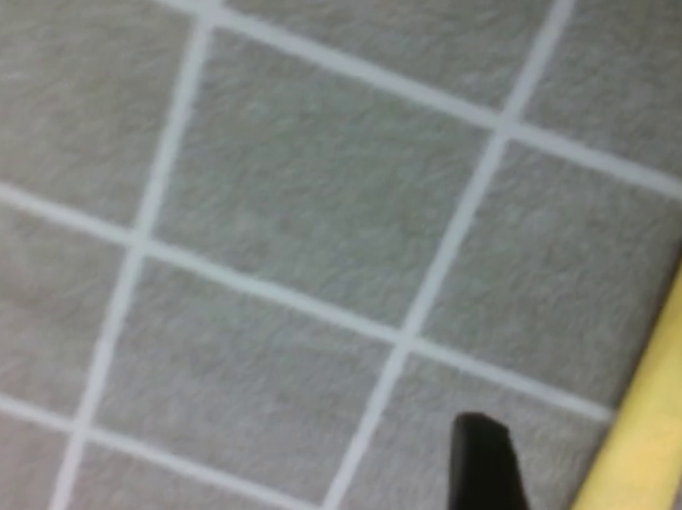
[request] what depth is the surface at column 199, row 345 at
Say it as you would aloud.
[reply] sixteen centimetres
[request] Distance of the surface at column 367, row 288 from the lens? Say it as you would aloud.
[reply] fifteen centimetres
[request] Camera-to-surface at column 647, row 89 range? Say it as you would aloud.
[reply] thirteen centimetres
